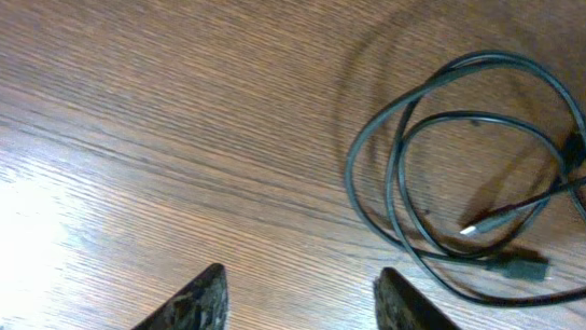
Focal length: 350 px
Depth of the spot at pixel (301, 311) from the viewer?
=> 20.0 centimeters
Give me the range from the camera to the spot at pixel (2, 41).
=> 16.8 centimeters
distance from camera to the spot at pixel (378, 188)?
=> 18.0 centimeters
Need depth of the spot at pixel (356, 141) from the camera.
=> 17.4 centimeters
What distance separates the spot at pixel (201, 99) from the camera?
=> 17.1 centimeters
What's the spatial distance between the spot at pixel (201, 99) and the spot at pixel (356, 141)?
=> 7.8 centimeters
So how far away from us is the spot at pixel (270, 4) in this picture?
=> 15.9 centimeters
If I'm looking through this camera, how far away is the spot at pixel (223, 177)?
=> 18.1 centimeters
